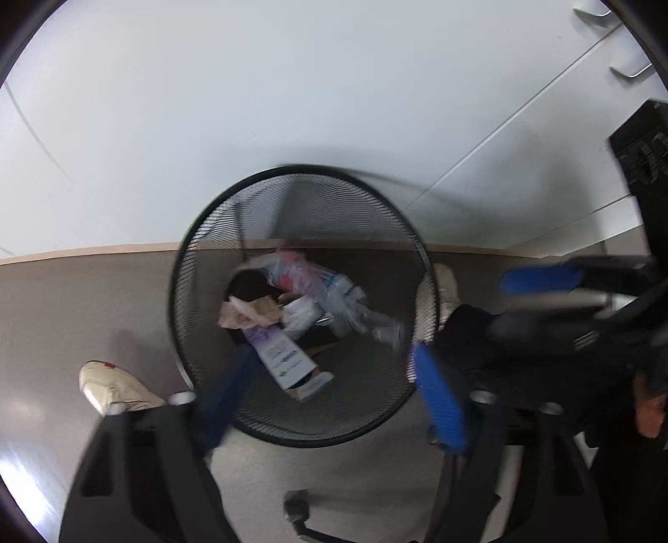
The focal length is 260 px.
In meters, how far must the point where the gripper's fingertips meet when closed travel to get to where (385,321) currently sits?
0.181

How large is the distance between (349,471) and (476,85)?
0.629m

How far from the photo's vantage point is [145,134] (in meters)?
0.132

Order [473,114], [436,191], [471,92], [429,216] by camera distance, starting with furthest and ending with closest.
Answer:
1. [429,216]
2. [436,191]
3. [473,114]
4. [471,92]

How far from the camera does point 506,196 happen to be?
29.3 centimetres

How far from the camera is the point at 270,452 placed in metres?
0.400

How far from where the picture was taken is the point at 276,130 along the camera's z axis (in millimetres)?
170

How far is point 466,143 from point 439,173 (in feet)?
0.179

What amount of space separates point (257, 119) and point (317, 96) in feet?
0.155

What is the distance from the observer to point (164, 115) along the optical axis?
12.3cm

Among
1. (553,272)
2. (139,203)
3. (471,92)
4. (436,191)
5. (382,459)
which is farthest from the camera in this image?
(382,459)

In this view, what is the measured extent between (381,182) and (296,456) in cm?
49.1

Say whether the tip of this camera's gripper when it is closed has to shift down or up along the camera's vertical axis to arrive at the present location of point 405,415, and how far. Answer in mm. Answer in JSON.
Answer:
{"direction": "down", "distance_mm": 263}

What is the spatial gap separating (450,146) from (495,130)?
50 mm

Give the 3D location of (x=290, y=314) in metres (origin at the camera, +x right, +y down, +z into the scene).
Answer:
(-0.060, 0.048, 0.351)

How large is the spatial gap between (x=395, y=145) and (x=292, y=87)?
108 millimetres

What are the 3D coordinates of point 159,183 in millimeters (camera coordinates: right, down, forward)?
(-173, -95, 198)

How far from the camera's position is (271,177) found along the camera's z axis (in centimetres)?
21.1

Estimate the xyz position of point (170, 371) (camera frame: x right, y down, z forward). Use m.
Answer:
(-0.298, 0.168, 0.374)

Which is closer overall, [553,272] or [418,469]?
[553,272]

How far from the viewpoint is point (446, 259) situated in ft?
1.824

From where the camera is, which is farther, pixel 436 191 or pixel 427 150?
pixel 436 191

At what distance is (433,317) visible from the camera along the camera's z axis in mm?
249

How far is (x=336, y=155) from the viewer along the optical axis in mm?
211

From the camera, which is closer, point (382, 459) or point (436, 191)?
point (436, 191)

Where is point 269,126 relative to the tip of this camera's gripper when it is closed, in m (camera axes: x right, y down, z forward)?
(-0.049, -0.150, 0.034)

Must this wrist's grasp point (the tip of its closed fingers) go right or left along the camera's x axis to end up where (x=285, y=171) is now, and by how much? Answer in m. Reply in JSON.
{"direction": "left", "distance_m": 0.043}
